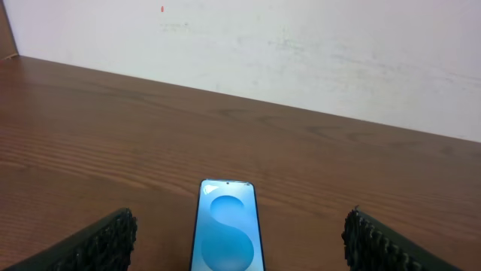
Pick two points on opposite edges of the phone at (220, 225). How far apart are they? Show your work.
True span ≈ 7.4 cm
Endpoints: (195, 225), (258, 225)
Span in the image = 258 - 195 = 63 px
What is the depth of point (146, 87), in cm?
58.0
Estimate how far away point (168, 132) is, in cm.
43.9
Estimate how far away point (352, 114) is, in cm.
63.4
